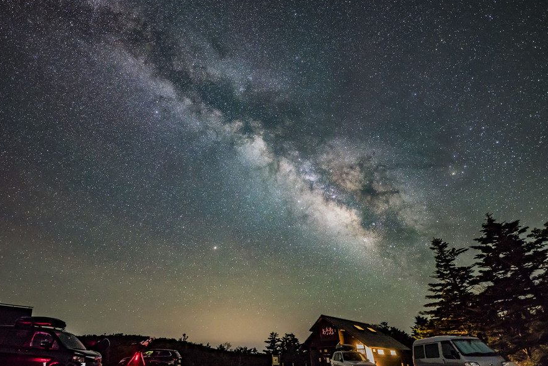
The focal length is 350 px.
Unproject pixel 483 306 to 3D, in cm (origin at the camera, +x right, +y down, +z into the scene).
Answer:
(1574, 925, 2732)

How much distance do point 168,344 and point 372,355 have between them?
2346 cm

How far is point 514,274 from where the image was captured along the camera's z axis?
25.9 metres

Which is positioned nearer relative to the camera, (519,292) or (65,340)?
(65,340)

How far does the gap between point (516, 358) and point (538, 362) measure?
2745 millimetres

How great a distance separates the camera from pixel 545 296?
930 inches

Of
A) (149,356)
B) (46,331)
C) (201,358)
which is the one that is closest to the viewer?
(46,331)

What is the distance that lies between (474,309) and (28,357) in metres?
28.2

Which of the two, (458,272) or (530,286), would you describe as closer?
(530,286)

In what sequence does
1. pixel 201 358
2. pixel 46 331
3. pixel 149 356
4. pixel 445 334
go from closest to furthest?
1. pixel 46 331
2. pixel 149 356
3. pixel 445 334
4. pixel 201 358

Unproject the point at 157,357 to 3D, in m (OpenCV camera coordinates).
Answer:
(-7.77, 11.51, 23.33)

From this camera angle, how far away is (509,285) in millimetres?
25599

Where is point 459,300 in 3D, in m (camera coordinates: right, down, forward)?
(18.35, 11.58, 35.89)

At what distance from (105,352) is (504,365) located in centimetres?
3679

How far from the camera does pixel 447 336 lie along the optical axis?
15.3m

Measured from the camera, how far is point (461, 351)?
45.9 ft

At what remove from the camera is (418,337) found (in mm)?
43429

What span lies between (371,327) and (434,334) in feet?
52.8

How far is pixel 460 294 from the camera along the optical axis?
36392 millimetres

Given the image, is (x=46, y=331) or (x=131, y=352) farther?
(x=131, y=352)

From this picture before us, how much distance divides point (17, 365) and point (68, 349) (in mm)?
1342

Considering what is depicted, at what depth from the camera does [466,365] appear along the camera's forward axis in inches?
523

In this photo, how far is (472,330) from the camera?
3078 cm
